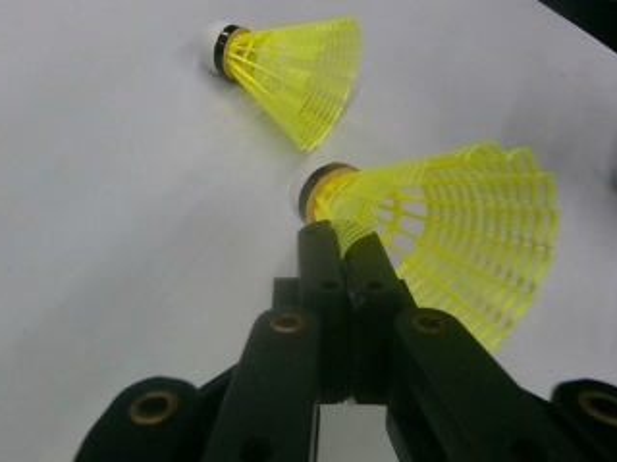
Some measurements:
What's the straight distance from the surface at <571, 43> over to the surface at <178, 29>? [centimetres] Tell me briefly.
The real-world distance between the surface at <571, 43> and the surface at <178, 29> is approximately 32.4cm.

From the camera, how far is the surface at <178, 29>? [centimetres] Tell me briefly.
Looking through the camera, the surface at <178, 29> is about 23.8cm away.

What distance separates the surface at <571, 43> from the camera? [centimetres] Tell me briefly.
The surface at <571, 43> is at a depth of 35.9cm.

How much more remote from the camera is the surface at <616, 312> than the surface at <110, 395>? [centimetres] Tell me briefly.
The extra depth of the surface at <616, 312> over the surface at <110, 395> is 8.9cm.

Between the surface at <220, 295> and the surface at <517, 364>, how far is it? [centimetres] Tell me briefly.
The estimated distance from the surface at <220, 295> to the surface at <517, 364> is 14.4cm.

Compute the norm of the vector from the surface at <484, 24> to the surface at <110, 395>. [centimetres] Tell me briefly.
From the surface at <484, 24> to the surface at <110, 395> it is 36.2cm.

